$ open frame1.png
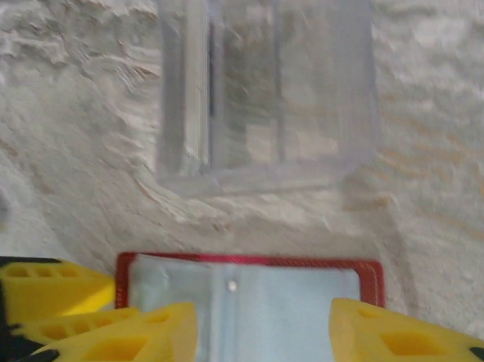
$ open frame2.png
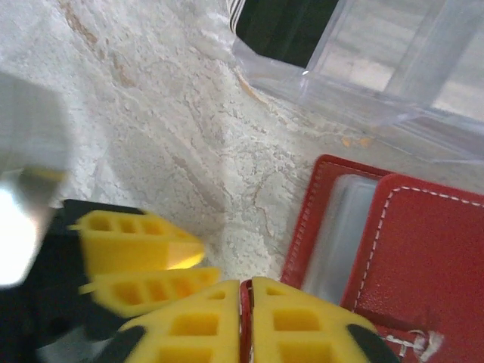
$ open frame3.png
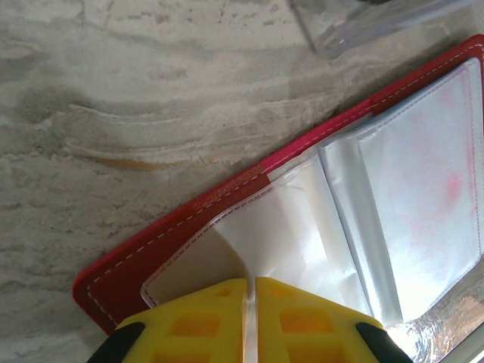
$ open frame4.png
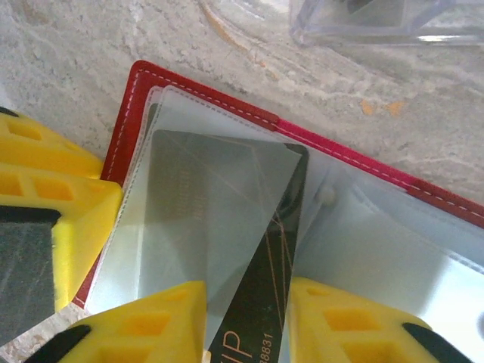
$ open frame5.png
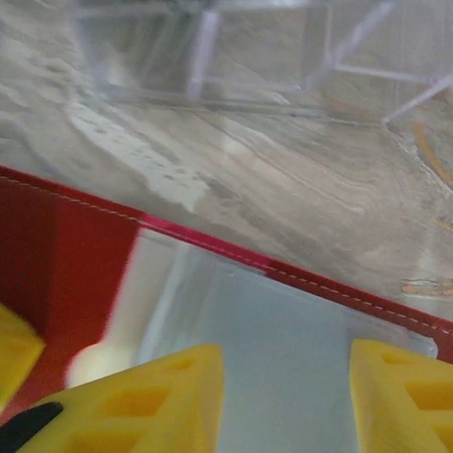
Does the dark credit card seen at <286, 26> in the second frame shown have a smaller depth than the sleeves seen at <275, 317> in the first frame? yep
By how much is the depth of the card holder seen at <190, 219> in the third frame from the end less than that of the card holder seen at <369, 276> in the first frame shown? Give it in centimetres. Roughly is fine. 7 centimeters
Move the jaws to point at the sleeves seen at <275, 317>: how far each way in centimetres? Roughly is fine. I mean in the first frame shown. 1 centimeter right; 6 centimeters down
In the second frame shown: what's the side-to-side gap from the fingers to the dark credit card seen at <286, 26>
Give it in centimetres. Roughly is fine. 2 centimeters right
